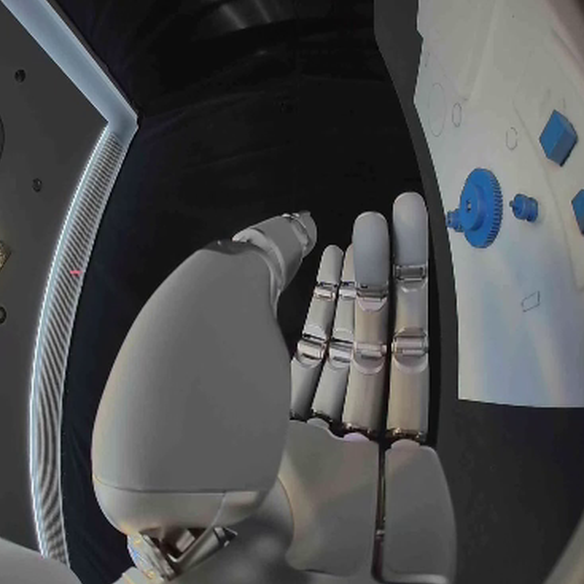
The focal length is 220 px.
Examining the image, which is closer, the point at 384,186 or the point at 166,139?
the point at 384,186

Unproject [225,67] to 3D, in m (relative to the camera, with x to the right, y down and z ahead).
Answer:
(-0.397, -1.185, 1.075)

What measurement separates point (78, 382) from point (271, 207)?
1342mm

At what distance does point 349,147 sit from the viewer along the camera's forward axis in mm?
758

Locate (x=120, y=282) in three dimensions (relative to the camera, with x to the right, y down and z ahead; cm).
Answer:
(-87.6, -4.1, 88.1)

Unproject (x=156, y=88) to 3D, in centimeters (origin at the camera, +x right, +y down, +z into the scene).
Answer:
(-96.3, -123.6, 112.2)

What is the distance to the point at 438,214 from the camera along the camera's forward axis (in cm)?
29.2

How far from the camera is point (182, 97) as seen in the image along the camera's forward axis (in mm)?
1130

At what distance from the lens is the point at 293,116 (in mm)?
852

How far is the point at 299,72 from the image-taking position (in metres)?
0.921

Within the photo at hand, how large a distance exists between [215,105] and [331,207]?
0.880m

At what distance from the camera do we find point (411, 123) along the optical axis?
13.98 inches

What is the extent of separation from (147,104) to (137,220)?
0.971 metres

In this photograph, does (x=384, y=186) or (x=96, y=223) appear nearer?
(x=384, y=186)

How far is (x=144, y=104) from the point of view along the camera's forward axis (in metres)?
1.197

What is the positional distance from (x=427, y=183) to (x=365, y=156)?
19.15 inches

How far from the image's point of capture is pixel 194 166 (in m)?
0.920

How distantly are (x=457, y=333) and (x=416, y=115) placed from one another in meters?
0.317

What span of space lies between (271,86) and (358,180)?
2.209 feet

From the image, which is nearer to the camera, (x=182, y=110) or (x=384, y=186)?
(x=384, y=186)

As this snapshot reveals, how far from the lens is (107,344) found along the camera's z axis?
32.25 inches
